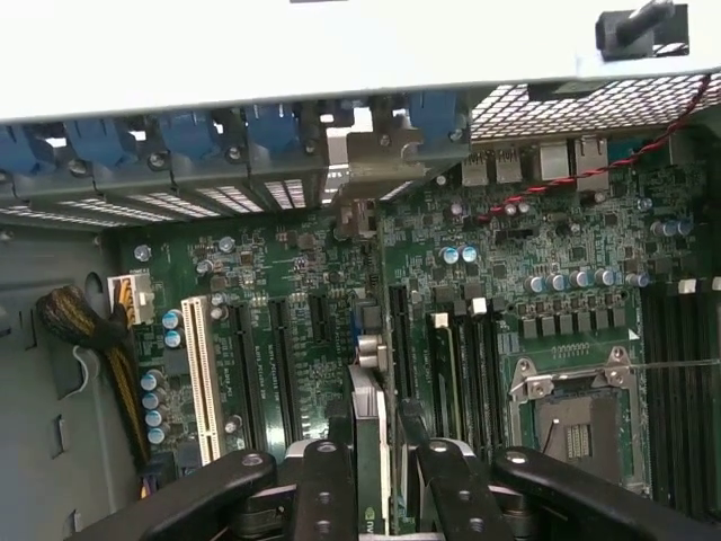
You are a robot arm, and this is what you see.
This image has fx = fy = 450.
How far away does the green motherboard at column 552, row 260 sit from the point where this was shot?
around 24.4 cm

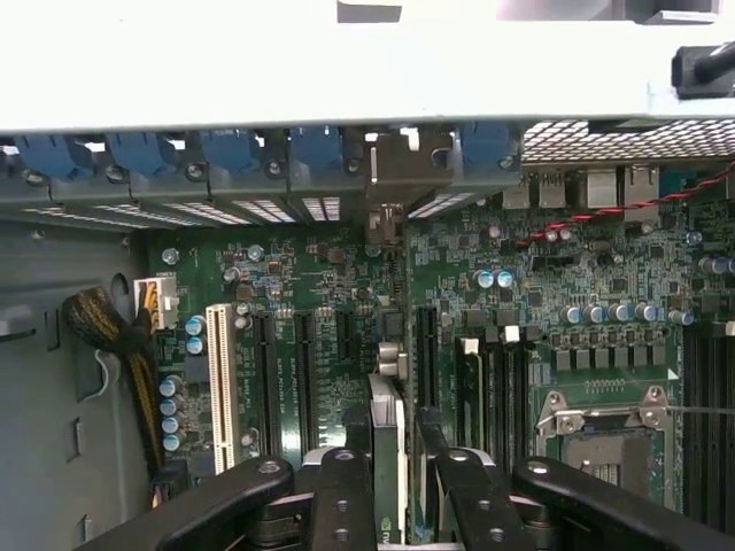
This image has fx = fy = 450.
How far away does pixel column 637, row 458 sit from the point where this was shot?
around 24.1 cm

